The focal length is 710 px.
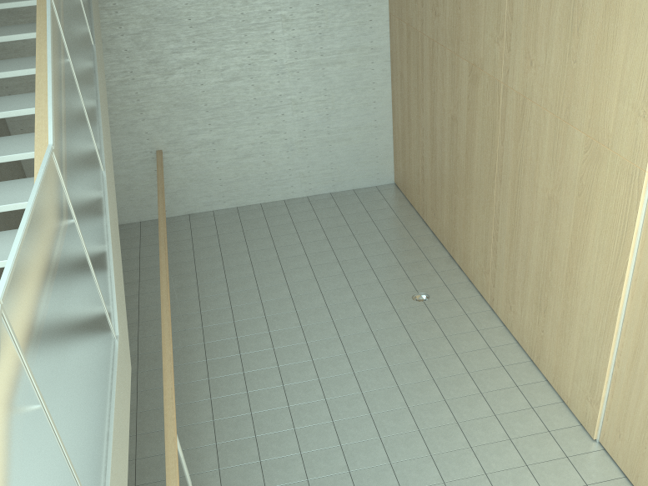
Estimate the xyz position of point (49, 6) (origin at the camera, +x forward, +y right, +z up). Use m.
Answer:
(4.50, -1.49, 1.22)

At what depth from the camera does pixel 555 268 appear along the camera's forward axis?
5626 millimetres

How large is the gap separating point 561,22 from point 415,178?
4.17 meters

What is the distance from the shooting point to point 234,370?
6.54 metres

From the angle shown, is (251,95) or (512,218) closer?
(512,218)

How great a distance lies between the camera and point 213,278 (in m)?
8.31

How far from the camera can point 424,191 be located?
9.04 meters

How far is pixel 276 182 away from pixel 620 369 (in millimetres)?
6239

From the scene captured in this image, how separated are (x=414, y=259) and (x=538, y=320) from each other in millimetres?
2442

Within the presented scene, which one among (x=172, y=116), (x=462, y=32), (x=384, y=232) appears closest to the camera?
(x=462, y=32)

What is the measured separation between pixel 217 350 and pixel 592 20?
409 centimetres

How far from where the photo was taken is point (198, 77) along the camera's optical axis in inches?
376

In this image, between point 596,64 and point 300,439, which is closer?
point 596,64

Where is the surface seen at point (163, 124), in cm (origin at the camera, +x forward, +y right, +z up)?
(967, -198, 137)

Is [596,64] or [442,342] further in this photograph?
[442,342]

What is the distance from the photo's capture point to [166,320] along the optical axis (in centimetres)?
574

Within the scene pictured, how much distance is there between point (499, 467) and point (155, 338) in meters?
3.77

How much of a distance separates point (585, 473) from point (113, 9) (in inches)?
286

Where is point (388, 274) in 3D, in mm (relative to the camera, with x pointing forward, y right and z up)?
(8017, 704, -341)

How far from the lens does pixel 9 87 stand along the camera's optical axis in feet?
30.2

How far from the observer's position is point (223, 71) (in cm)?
958

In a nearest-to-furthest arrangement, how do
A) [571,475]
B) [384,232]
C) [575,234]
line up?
[571,475] < [575,234] < [384,232]

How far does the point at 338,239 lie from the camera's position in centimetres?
897
